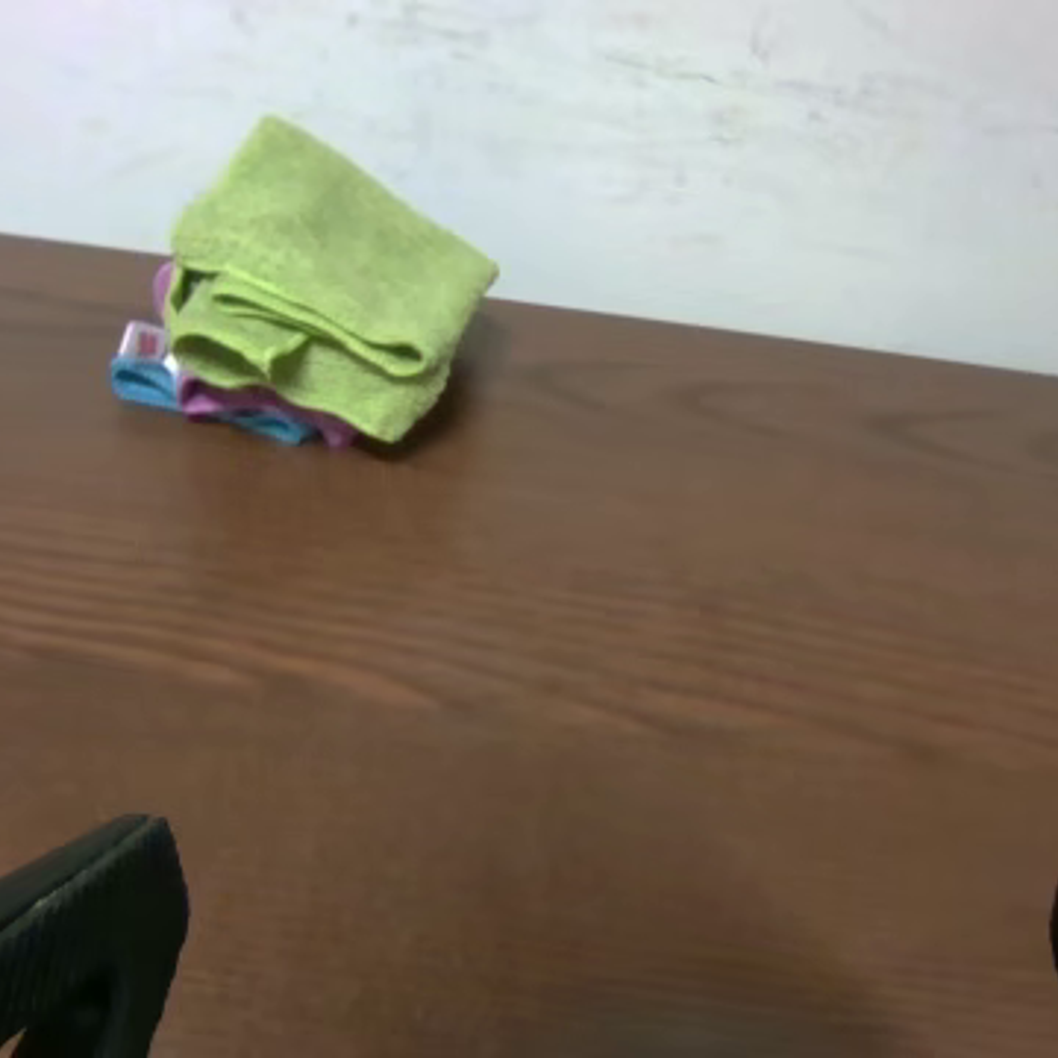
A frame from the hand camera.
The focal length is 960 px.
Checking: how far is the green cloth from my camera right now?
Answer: 406 millimeters
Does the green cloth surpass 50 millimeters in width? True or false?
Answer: true
